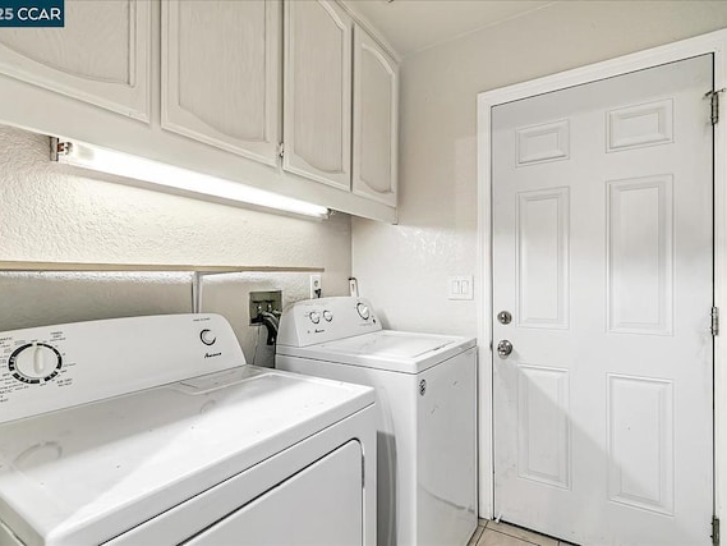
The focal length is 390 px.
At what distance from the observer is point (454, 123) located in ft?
6.97

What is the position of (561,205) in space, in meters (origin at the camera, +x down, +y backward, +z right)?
(-0.32, -1.84, 0.93)

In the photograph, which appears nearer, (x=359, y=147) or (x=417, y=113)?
(x=359, y=147)

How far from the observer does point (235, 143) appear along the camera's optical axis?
125 centimetres

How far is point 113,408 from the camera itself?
1.02 metres

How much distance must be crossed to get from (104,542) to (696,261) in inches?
79.9

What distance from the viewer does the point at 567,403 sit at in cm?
182

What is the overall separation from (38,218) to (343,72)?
1.28m

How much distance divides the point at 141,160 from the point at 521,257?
5.43 feet

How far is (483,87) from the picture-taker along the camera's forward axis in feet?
6.70

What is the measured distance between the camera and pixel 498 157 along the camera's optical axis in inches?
78.3

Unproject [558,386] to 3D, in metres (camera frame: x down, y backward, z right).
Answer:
(0.54, -1.85, 0.92)

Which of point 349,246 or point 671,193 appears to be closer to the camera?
point 671,193

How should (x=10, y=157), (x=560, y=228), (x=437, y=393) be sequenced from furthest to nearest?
(x=560, y=228)
(x=437, y=393)
(x=10, y=157)

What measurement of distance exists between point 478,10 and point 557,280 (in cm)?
137

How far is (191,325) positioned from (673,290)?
1.89m

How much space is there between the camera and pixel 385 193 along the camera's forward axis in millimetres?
2088

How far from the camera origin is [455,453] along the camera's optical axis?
5.60 feet

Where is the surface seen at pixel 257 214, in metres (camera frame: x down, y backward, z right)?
(-0.27, -1.80, -0.49)

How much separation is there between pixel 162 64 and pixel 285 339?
1086 mm

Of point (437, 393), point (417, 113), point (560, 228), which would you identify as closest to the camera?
point (437, 393)

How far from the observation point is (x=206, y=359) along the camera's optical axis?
1352mm

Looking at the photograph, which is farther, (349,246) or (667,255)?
(349,246)
